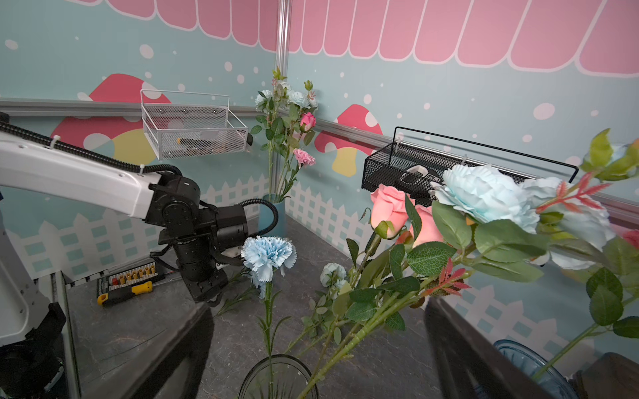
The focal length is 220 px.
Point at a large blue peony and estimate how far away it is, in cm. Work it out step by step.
Location: (480, 192)
Endpoints: (478, 220), (500, 173)
Span in pixels = sqrt((500 - 478)^2 + (220 - 173)^2) = 52 px
Physical span: about 3.8 cm
Distance from the camera = focal length * physical span / span in pixels = 220 * 3.8 / 52 = 16.1 cm
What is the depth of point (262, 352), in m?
0.515
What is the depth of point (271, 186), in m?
1.087
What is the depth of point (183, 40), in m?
0.642
